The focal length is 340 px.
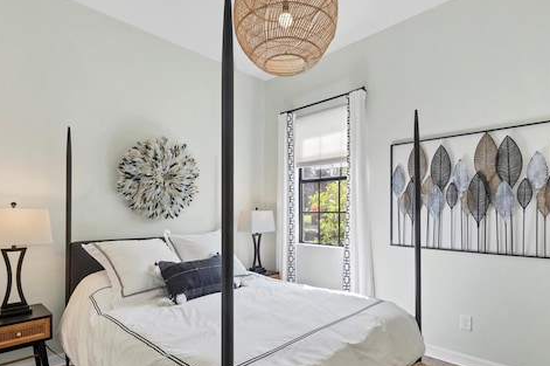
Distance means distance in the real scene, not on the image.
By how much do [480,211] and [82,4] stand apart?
380cm

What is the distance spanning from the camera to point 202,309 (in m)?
2.06

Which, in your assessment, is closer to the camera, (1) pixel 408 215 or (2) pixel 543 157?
(2) pixel 543 157

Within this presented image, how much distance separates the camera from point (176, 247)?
3001mm

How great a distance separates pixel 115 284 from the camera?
2.42 metres

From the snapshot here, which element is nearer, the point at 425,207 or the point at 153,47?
the point at 425,207

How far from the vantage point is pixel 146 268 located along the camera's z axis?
2.53 m

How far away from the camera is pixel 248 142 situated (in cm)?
444

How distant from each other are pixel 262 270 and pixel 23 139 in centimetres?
260

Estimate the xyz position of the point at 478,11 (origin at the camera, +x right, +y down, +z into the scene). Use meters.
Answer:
(1.67, -1.40, 2.89)

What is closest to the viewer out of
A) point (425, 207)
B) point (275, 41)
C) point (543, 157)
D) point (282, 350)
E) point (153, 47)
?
point (282, 350)

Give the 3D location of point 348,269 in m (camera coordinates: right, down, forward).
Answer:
(0.76, 0.90, 3.42)

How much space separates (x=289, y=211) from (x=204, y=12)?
225cm

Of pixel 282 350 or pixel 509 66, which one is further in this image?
pixel 509 66

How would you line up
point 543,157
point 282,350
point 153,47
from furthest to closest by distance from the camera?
point 153,47, point 543,157, point 282,350

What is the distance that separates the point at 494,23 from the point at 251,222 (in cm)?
284

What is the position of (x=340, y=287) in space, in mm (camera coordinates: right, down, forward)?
(722, 1157, 3635)

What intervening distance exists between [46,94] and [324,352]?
9.50 feet

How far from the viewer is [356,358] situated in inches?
61.0

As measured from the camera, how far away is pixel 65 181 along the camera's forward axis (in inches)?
112

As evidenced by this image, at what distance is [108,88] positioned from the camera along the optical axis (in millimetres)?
3173

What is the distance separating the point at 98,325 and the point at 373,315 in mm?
1661

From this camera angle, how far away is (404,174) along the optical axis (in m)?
3.14
